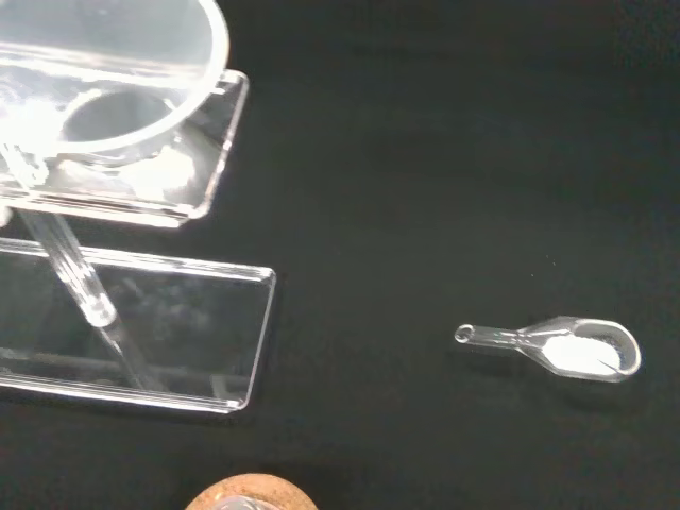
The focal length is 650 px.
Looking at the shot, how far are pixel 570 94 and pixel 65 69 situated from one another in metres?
0.401

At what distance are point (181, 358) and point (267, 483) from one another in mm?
102

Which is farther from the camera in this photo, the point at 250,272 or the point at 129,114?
the point at 250,272

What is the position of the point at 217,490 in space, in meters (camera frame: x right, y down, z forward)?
(-0.062, 0.116, 0.324)

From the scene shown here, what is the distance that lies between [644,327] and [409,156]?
198 mm

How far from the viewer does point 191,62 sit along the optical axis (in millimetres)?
236

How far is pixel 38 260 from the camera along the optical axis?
1.399 feet

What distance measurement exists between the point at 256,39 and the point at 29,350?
1.022ft

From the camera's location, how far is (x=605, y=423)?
1.233ft

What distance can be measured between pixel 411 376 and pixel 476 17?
1.139 ft

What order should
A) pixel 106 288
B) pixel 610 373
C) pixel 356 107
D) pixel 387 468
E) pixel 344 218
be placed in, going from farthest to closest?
pixel 356 107 → pixel 344 218 → pixel 106 288 → pixel 610 373 → pixel 387 468

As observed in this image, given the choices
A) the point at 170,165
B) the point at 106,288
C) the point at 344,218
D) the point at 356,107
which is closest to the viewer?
the point at 170,165

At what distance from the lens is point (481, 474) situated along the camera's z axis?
358 mm

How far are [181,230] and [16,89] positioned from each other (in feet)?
0.666

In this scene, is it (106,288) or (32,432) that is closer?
(32,432)

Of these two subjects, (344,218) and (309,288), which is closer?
(309,288)

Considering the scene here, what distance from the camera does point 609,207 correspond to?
18.18 inches

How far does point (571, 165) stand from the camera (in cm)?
48.3

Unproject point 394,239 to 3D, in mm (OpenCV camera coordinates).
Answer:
(35, -11, 443)

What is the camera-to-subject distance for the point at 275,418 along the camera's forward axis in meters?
0.373

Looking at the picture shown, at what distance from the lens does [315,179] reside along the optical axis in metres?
0.471

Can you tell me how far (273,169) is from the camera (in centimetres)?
47.5

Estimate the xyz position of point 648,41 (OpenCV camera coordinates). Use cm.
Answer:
(26.2, -18.4, 56.2)
